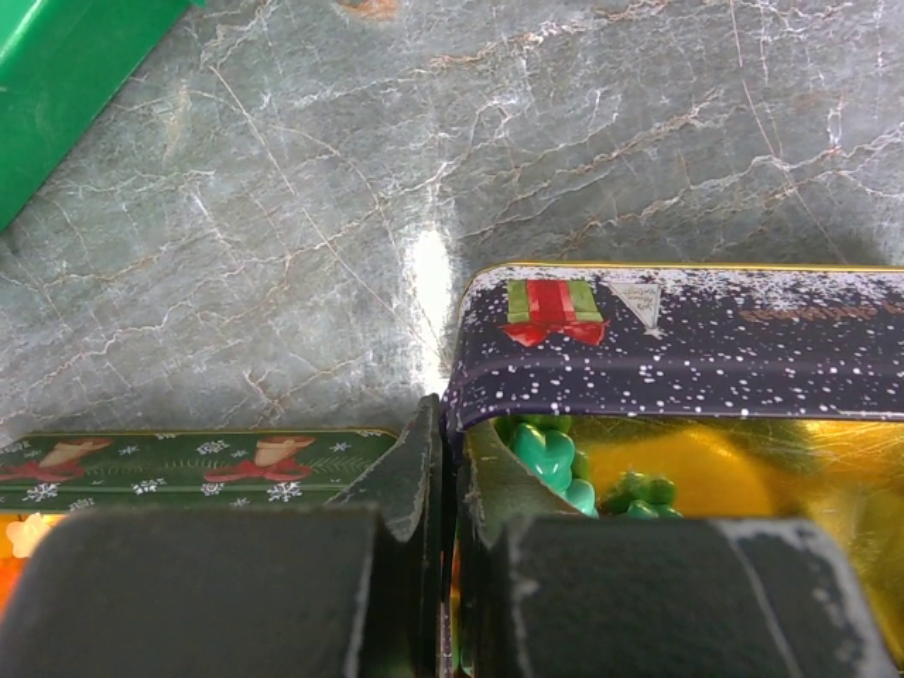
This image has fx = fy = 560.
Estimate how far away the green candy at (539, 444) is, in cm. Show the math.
Actual size ≈ 2.2 cm
Edge pixels: (518, 425), (571, 473)
Size in the image = sqrt((571 - 518)^2 + (473 - 425)^2) = 72 px
Distance = focal length * actual size / size in the image = 560 * 2.2 / 72 = 17.1 cm
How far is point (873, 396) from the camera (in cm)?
9.3
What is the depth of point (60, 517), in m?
0.167
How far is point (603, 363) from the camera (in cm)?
10.1
